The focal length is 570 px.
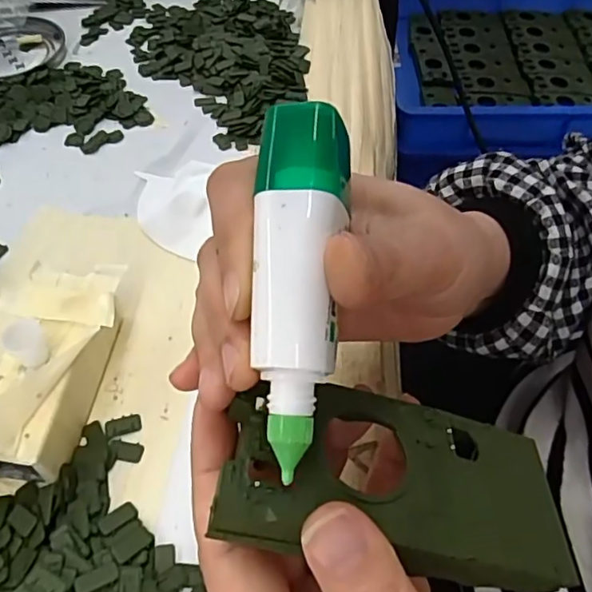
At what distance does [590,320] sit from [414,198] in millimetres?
139

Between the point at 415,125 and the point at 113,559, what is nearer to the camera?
the point at 113,559

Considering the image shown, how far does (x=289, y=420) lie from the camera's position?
0.151 m

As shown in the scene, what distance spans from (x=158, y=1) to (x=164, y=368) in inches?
13.14

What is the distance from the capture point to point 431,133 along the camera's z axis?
70.9 cm

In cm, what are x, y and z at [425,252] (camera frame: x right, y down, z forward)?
(4.0, -1.4, 17.3)

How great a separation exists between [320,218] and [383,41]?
32.7 cm

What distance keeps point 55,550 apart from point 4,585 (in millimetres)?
17

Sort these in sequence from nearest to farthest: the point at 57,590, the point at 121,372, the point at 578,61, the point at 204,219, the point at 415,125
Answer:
the point at 57,590
the point at 121,372
the point at 204,219
the point at 415,125
the point at 578,61

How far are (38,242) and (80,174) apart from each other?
2.11 inches

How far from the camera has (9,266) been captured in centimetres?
28.9

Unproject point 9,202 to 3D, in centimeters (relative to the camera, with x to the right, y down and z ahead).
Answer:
(-16.0, -5.4, 31.4)

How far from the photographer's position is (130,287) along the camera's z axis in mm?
282

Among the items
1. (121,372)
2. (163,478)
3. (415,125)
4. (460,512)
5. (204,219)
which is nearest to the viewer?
(460,512)

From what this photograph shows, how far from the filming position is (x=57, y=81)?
14.30 inches

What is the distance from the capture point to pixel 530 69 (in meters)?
0.800

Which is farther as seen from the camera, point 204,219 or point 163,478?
point 204,219

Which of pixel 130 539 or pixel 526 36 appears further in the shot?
pixel 526 36

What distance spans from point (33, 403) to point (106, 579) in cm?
6.4

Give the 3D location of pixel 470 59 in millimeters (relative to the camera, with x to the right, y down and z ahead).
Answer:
(267, -363, 824)

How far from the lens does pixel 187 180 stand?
12.22 inches

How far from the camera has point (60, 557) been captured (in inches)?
8.13

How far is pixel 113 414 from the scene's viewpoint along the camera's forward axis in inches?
9.76
